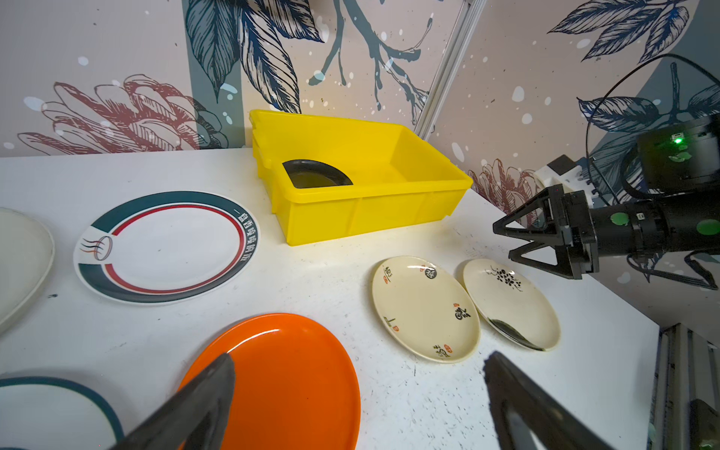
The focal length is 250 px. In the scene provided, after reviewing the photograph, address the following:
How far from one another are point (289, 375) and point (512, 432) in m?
0.216

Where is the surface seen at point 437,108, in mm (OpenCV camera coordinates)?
(254, -332, 812)

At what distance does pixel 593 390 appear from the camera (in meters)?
0.330

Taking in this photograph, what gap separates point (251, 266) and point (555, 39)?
2.442 feet

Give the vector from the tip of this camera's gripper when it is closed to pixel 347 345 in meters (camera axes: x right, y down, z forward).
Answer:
(-0.011, 0.082, 0.193)

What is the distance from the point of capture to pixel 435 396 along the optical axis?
10.65 inches

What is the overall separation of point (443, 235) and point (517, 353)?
21.7 cm

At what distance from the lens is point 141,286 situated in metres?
0.262

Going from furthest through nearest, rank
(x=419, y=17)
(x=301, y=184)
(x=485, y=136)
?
(x=485, y=136)
(x=419, y=17)
(x=301, y=184)

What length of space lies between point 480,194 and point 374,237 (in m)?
0.478

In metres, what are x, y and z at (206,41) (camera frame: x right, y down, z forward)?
(-0.254, -0.278, 0.422)

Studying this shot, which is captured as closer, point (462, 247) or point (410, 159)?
point (462, 247)

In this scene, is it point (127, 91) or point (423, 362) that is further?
point (127, 91)

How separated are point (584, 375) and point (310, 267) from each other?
39.7cm

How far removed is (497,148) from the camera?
69.4 cm

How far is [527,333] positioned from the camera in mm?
371

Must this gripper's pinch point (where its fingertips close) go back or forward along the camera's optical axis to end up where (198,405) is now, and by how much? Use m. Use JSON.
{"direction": "back", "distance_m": 0.020}

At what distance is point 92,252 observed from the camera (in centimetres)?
26.9

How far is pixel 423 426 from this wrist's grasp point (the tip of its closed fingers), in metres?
0.215

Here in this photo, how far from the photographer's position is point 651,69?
45.8 cm

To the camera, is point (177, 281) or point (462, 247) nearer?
point (177, 281)

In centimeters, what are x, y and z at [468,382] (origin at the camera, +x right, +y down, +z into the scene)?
(12.6, 17.5, 29.1)

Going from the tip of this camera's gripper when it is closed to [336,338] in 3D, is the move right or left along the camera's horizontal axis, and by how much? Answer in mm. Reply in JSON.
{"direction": "left", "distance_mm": 23}

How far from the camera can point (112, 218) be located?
305 millimetres

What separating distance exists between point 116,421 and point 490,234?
599 mm

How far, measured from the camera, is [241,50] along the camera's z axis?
45.9 cm

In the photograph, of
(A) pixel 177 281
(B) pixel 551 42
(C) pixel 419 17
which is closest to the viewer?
(A) pixel 177 281
